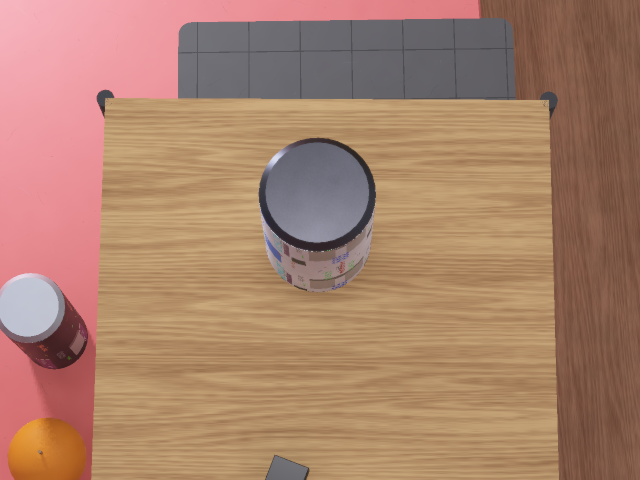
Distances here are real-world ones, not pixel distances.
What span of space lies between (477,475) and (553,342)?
0.313 ft

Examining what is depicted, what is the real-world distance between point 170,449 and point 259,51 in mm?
505

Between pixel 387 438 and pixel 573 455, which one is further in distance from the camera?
pixel 573 455

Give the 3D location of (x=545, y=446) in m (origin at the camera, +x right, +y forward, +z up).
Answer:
(0.138, 1.039, -0.126)

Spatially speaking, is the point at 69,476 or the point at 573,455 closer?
the point at 69,476

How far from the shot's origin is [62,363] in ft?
4.481

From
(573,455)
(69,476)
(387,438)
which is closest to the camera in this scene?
(387,438)

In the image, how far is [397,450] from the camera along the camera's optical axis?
3.407ft

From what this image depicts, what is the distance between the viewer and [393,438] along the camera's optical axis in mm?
1040

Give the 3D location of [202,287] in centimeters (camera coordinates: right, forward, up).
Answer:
(-7.4, 106.2, -3.0)

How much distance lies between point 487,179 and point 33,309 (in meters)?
0.380

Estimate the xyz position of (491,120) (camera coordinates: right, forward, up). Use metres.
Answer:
(0.110, 1.087, 0.076)

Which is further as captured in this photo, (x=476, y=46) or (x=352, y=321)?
(x=476, y=46)

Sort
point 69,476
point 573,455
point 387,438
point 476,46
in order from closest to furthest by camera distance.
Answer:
point 387,438 < point 69,476 < point 476,46 < point 573,455

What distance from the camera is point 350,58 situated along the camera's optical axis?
1.449 meters

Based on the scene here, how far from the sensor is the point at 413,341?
105.4 cm

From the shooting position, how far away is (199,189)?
1.077 meters

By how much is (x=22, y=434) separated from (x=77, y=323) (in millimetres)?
97

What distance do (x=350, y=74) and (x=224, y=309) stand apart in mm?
437

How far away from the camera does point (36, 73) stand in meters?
1.447

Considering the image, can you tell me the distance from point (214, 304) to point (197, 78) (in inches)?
16.79

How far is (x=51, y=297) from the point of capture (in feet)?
4.153

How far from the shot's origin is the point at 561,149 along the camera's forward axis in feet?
7.506
